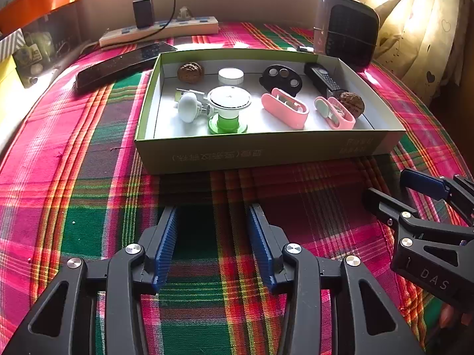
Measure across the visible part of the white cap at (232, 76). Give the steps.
Real span: about 2.6 cm
Opposite edges: (218, 76), (243, 76)
Span in pixels = 243 - 218 = 25 px
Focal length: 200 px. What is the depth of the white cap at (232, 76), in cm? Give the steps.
Depth = focal length * real span / span in pixels = 200 * 2.6 / 25 = 20.8 cm
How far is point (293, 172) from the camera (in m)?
0.148
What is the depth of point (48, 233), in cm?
11.3
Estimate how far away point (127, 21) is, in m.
0.447
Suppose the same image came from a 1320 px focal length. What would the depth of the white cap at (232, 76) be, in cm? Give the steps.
Depth = focal length * real span / span in pixels = 1320 * 2.6 / 25 = 137.3 cm
